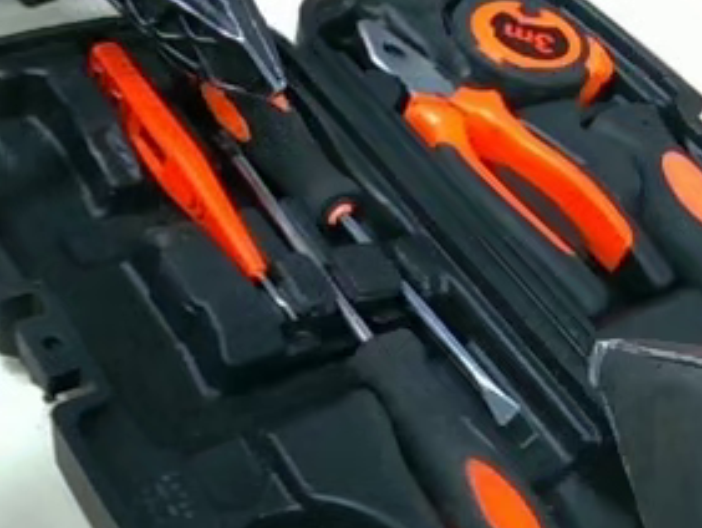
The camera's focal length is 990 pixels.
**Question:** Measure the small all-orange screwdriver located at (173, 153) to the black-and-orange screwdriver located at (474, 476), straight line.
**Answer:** 13.4 centimeters

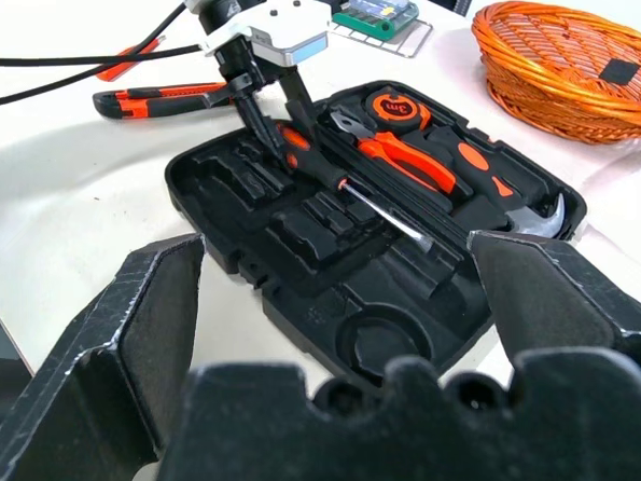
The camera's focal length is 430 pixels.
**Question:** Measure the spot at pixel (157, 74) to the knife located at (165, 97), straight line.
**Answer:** 7.9 centimeters

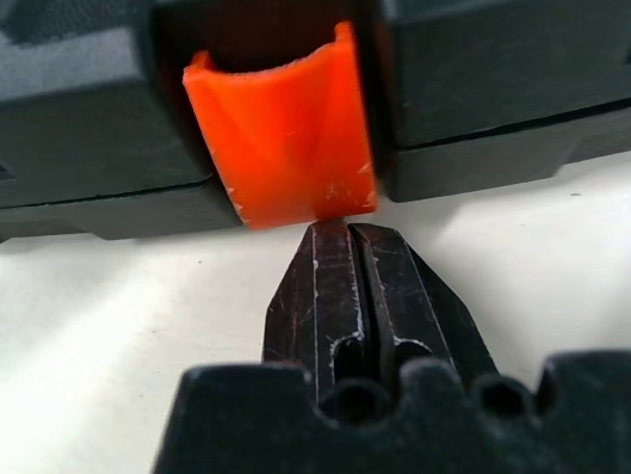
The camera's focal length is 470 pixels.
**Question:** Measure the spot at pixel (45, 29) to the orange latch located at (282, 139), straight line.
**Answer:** 3.9 centimeters

